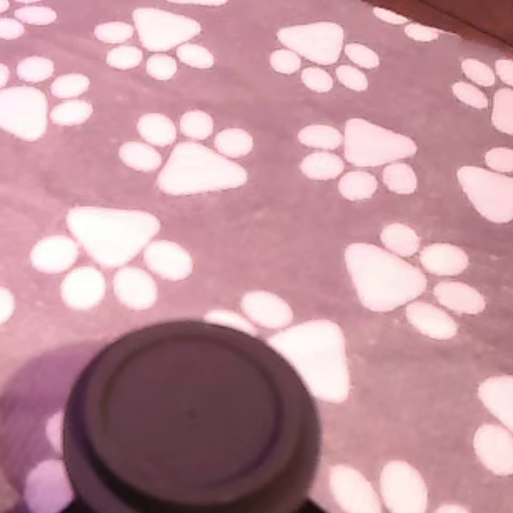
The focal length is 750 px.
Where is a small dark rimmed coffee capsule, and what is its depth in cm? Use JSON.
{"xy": [189, 432], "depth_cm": 9.5}
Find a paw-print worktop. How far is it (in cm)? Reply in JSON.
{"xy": [120, 127], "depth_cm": 19.3}
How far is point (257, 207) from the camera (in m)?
0.18
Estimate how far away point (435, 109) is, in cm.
21.0
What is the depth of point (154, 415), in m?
0.10
